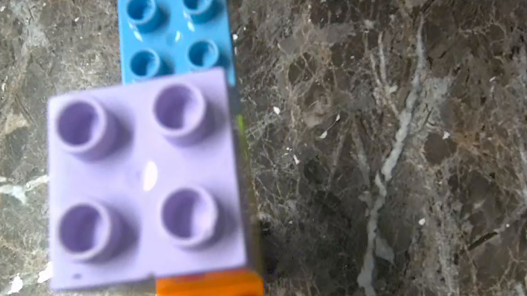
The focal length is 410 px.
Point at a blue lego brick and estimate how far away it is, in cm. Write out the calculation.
Position in the image: (173, 22)
Opposite edges: (120, 42), (231, 32)
Size in pixels = sqrt((231 - 120)**2 + (42 - 32)**2) = 111 px
Actual size ~ 2.8 cm
Depth = focal length * actual size / size in pixels = 410 * 2.8 / 111 = 10.3 cm
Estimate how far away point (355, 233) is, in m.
0.214
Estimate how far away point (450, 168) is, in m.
0.216
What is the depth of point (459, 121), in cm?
22.1
